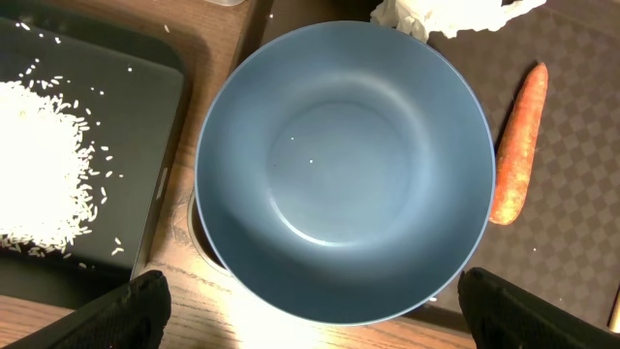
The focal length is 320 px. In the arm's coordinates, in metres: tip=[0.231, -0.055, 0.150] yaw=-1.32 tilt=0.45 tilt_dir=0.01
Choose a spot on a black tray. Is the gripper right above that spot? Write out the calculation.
Black tray: pixel (139, 108)
Going straight down, the gripper lands at: (288, 213)
Error right in the picture ≈ -0.114 m
Error up in the picture ≈ 0.079 m
Picture right, in the arm's axes = (cos(yaw), sin(yaw)) = (cos(-1.32), sin(-1.32)) = (0.248, -0.969)
Picture up, in the arm's axes = (-sin(yaw), cos(yaw)) = (0.969, 0.248)
Move = error right * picture right + error up * picture up = -0.114 * (0.248, -0.969) + 0.079 * (0.969, 0.248) = (0.048, 0.130) m
Goal = tip + move = (0.231, -0.055) + (0.048, 0.130) = (0.279, 0.075) m
Distance to move = sqrt(0.048^2 + 0.130^2) = 0.139 m
Lined up (within 0.02 m)? 0.139 >= 0.02, so no
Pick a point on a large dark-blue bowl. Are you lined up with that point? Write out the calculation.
Large dark-blue bowl: pixel (345, 161)
Going straight down, the gripper lands at: (288, 213)
Error right in the picture ≈ 0.045 m
Error up in the picture ≈ 0.041 m
Picture right, in the arm's axes = (cos(yaw), sin(yaw)) = (cos(-1.32), sin(-1.32)) = (0.248, -0.969)
Picture up, in the arm's axes = (-sin(yaw), cos(yaw)) = (0.969, 0.248)
Move = error right * picture right + error up * picture up = 0.045 * (0.248, -0.969) + 0.041 * (0.969, 0.248) = (0.051, -0.033) m
Goal = tip + move = (0.231, -0.055) + (0.051, -0.033) = (0.282, -0.088) m
Distance to move = sqrt(0.051^2 + (-0.033)^2) = 0.061 m
Lined up (within 0.02 m)? 0.061 >= 0.02, so no
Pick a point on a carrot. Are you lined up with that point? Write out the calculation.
Carrot: pixel (517, 145)
Going straight down, the gripper lands at: (288, 213)
Error right in the picture ≈ 0.177 m
Error up in the picture ≈ 0.056 m
Picture right, in the arm's axes = (cos(yaw), sin(yaw)) = (cos(-1.32), sin(-1.32)) = (0.248, -0.969)
Picture up, in the arm's axes = (-sin(yaw), cos(yaw)) = (0.969, 0.248)
Move = error right * picture right + error up * picture up = 0.177 * (0.248, -0.969) + 0.056 * (0.969, 0.248) = (0.098, -0.158) m
Goal = tip + move = (0.231, -0.055) + (0.098, -0.158) = (0.329, -0.213) m
Distance to move = sqrt(0.098^2 + (-0.158)^2) = 0.186 m
Lined up (within 0.02 m)? 0.186 >= 0.02, so no
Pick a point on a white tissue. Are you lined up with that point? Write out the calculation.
White tissue: pixel (418, 17)
Going straight down, the gripper lands at: (288, 213)
Error right in the picture ≈ 0.094 m
Error up in the picture ≈ 0.149 m
Picture right, in the arm's axes = (cos(yaw), sin(yaw)) = (cos(-1.32), sin(-1.32)) = (0.248, -0.969)
Picture up, in the arm's axes = (-sin(yaw), cos(yaw)) = (0.969, 0.248)
Move = error right * picture right + error up * picture up = 0.094 * (0.248, -0.969) + 0.149 * (0.969, 0.248) = (0.168, -0.054) m
Goal = tip + move = (0.231, -0.055) + (0.168, -0.054) = (0.399, -0.109) m
Distance to move = sqrt(0.168^2 + (-0.054)^2) = 0.176 m
Lined up (within 0.02 m)? 0.176 >= 0.02, so no
